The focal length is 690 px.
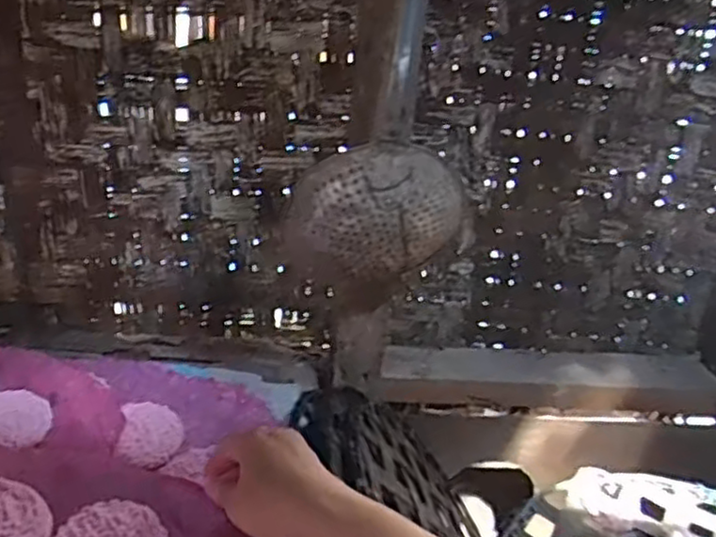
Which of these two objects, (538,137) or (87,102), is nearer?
(87,102)

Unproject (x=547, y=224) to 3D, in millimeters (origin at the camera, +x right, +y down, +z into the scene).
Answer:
(243, -60, 927)

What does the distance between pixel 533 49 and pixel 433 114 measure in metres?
0.136

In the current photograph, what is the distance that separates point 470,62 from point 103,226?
1.607 ft

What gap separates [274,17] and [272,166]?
0.178 m

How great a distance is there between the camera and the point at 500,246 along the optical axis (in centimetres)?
93.5

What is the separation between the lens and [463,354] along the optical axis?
967mm

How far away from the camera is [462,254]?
93.6 cm

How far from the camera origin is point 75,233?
836 mm

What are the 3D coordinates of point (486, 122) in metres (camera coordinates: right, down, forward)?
(0.154, -0.178, 0.843)

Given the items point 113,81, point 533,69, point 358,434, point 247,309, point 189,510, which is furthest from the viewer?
point 247,309

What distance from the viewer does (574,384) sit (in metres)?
0.920

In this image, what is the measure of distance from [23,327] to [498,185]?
0.649 metres

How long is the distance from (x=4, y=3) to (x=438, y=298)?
648mm

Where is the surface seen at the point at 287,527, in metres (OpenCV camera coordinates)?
(-0.043, 0.150, 0.413)

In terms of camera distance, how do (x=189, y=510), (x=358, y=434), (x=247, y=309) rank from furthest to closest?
(x=247, y=309)
(x=358, y=434)
(x=189, y=510)

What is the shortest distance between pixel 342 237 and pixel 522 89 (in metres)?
0.327

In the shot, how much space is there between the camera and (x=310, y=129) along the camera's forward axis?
81.5cm

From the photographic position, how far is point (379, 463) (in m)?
0.621

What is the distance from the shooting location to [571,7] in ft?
2.588

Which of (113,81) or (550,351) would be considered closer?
(113,81)

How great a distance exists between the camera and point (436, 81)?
81.5 centimetres
